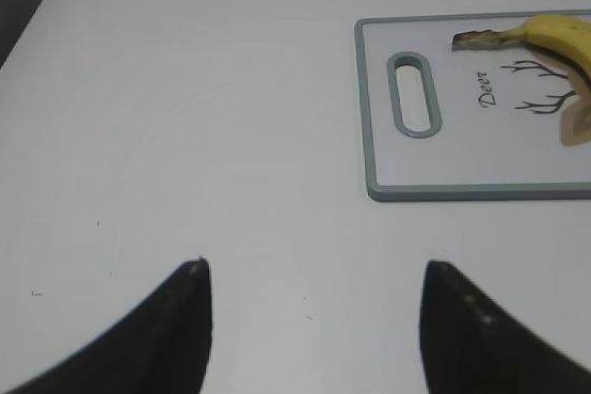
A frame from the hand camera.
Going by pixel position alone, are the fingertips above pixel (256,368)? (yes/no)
yes
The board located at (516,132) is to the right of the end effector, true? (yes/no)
yes
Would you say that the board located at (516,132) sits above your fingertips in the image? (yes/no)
yes
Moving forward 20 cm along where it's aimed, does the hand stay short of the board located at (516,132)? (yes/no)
yes
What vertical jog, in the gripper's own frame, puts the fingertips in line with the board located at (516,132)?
5.9 cm down
